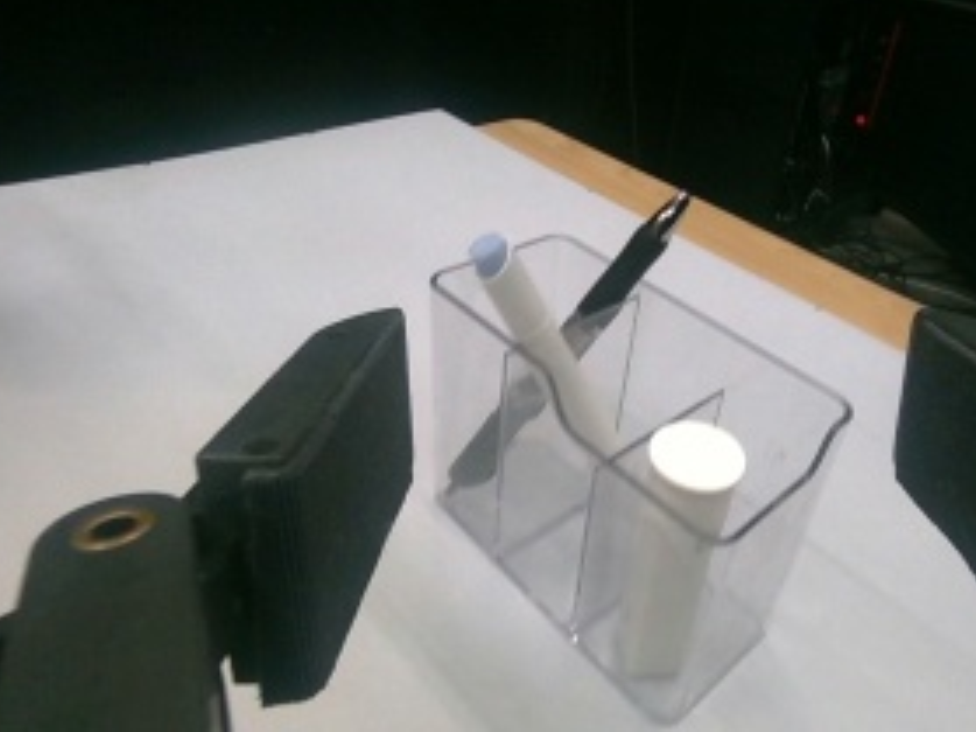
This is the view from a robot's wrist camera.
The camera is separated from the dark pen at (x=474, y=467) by 26.6 cm.
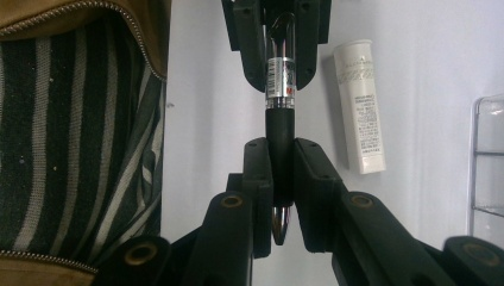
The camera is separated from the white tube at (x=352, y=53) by 16.8 cm.
